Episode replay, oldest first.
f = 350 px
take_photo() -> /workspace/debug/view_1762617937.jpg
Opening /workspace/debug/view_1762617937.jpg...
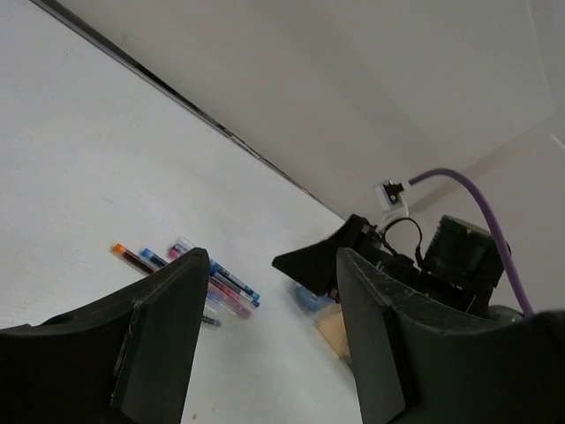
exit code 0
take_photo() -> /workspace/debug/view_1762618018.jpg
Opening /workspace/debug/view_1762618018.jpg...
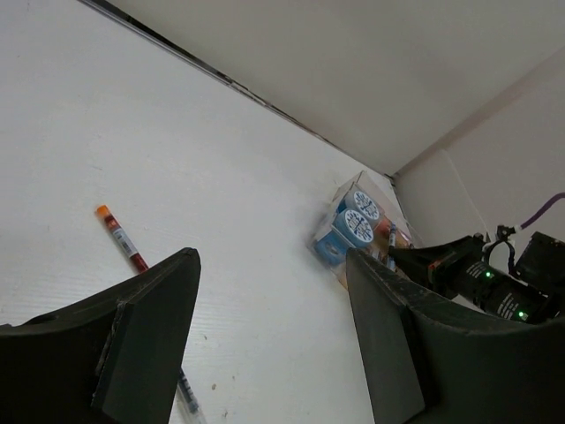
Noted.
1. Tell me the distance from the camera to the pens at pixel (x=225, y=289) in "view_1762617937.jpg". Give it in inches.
Somewhere near 17.8 inches.
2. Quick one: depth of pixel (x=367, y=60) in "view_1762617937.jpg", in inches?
Approximately 25.9 inches.
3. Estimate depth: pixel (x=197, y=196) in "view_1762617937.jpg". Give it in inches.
Pixel (x=197, y=196) in "view_1762617937.jpg" sits about 20.4 inches away.
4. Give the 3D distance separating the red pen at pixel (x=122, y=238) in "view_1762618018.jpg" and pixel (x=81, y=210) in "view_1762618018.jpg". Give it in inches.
roughly 1.8 inches
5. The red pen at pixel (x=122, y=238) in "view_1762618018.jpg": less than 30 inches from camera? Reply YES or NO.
YES
